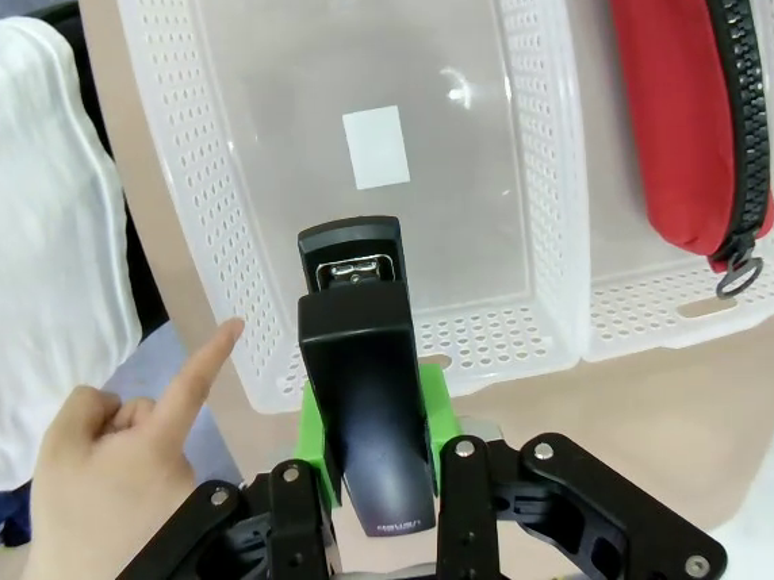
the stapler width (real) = 0.026 meters
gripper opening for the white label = 0.035 meters
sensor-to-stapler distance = 0.114 meters
